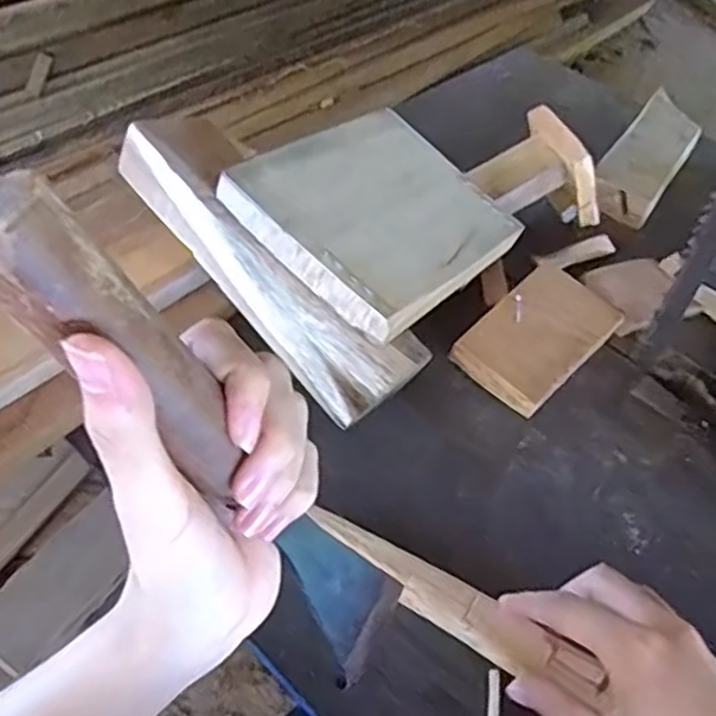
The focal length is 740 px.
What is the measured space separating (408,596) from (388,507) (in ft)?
0.198

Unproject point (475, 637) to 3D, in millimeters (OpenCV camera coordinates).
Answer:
(59, 139, 368)

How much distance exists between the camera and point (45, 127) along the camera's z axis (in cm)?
127.8

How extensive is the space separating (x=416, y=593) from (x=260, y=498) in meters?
0.164

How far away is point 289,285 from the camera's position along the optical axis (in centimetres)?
45.5

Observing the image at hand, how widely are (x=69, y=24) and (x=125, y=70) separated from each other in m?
0.119

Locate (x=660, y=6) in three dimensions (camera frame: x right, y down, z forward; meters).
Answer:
(0.958, -1.112, 2.347)

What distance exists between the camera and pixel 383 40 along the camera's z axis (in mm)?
1721

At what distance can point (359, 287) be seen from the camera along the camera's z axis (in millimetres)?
434

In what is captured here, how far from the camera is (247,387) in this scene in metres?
0.231

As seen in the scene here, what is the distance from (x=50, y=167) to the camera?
1.301m

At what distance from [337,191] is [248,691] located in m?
0.827

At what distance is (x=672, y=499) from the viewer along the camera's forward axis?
44.8cm

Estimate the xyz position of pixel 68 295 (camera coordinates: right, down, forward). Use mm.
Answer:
(-72, -15, 182)

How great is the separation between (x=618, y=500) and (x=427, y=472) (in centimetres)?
11.6

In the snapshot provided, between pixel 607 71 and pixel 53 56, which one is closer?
pixel 53 56

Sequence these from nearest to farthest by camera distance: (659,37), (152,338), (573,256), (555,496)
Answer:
(152,338), (555,496), (573,256), (659,37)

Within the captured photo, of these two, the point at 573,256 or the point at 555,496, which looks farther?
the point at 573,256

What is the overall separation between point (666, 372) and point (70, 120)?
1.149 meters

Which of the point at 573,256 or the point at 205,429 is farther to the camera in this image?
the point at 573,256

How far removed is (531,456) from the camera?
0.460 metres

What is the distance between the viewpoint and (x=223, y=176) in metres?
0.454

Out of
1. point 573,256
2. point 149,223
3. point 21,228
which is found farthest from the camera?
point 573,256
